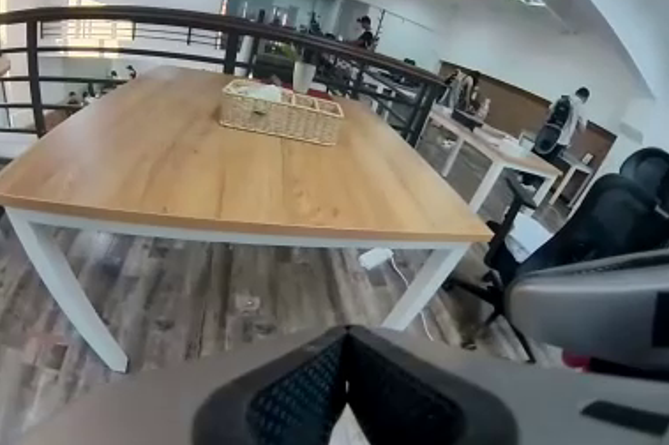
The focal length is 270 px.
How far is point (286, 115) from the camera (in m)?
0.628
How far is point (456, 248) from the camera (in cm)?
59.4
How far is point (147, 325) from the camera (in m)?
0.792
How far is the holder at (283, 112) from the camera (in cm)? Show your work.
Real size: about 29.4 cm
Edge pixels: (222, 100), (340, 124)
Size in pixels = sqrt((340 - 222)^2 + (124 - 100)^2) = 120 px
Depth = focal length * real size / size in pixels = 270 * 29.4 / 120 = 66.2 cm
